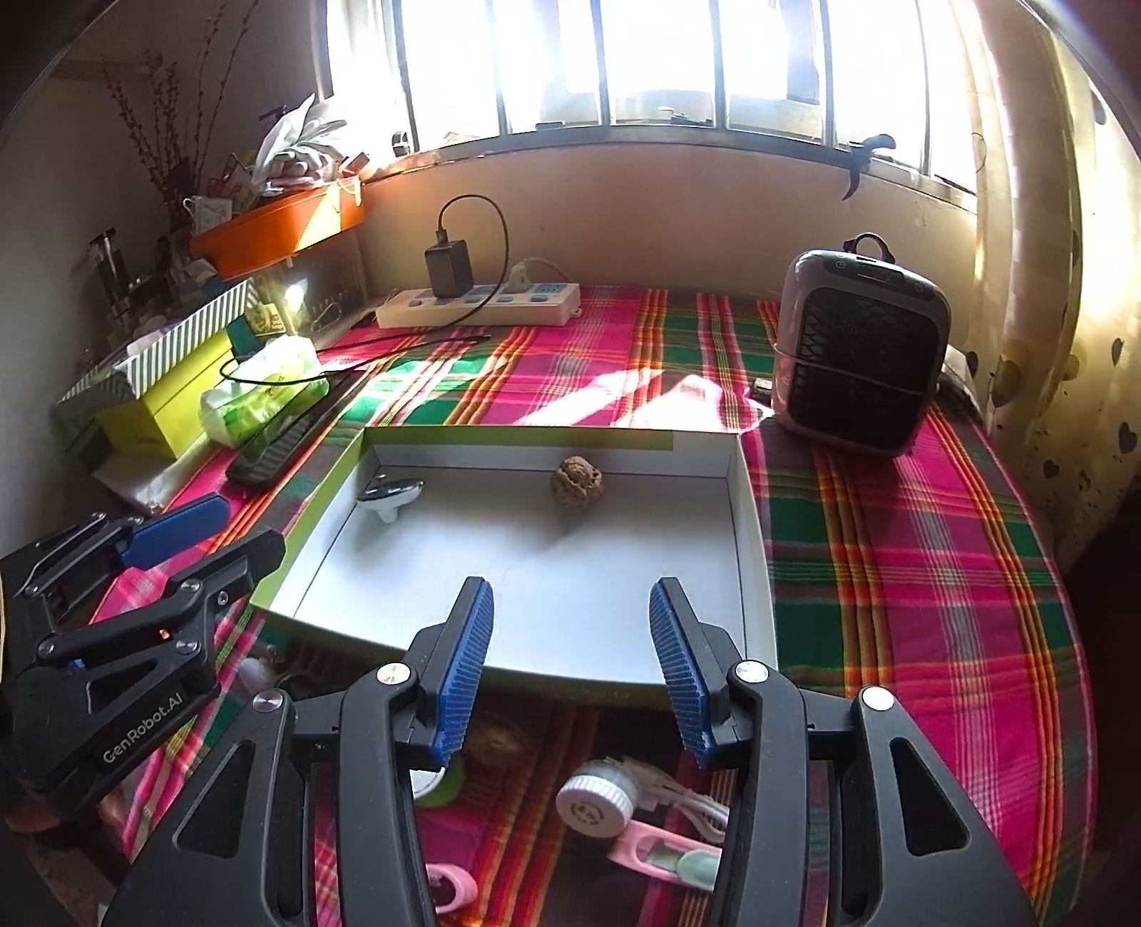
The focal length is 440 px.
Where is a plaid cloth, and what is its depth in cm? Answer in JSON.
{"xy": [917, 580], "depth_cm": 18.7}
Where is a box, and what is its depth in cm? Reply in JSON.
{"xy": [358, 584], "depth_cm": 22.1}
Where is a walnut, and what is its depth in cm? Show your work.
Position in the image: (576, 484)
Endpoints: (557, 469), (596, 499)
Span in pixels = √((596 − 557)² + (499 − 469)²) = 49 px
Real span ≈ 2.6 cm
Distance = focal length × real span / span in pixels = 440 × 2.6 / 49 = 23.3 cm
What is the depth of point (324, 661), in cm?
18.8
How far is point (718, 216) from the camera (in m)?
0.444
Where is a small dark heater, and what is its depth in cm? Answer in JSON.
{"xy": [861, 333], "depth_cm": 21.1}
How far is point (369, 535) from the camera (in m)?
0.247
